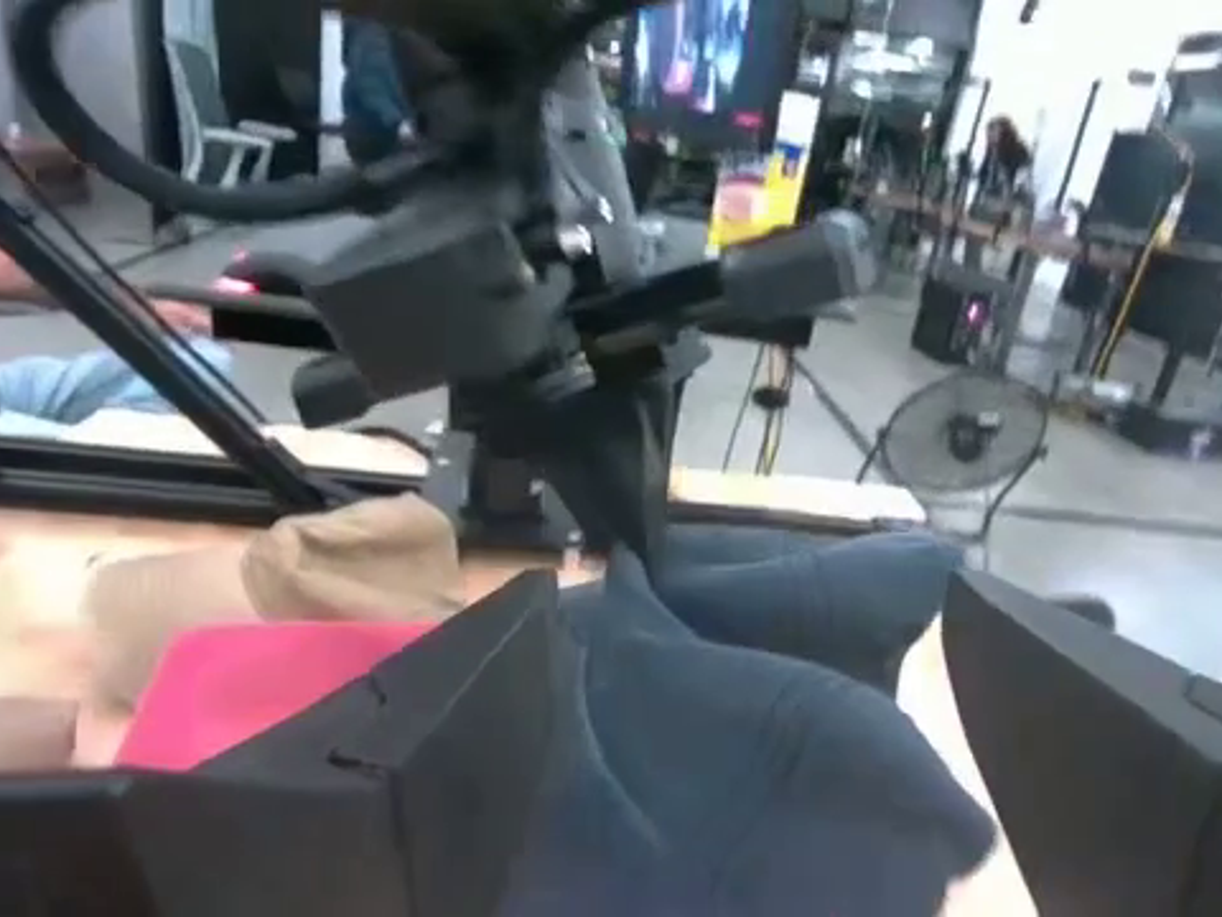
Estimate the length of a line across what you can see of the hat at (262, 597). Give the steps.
True span ≈ 21.1 cm
Endpoints: (97, 639), (457, 548)
Apparent span = √((457 - 97)² + (639 - 548)²) = 371 px
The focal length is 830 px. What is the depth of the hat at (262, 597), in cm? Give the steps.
Depth = focal length · true span / apparent span = 830 · 21.1 / 371 = 47.2 cm
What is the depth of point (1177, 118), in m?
4.179
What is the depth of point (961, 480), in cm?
281.6
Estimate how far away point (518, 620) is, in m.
0.086
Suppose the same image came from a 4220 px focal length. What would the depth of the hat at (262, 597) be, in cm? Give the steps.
Depth = focal length · true span / apparent span = 4220 · 21.1 / 371 = 240.0 cm
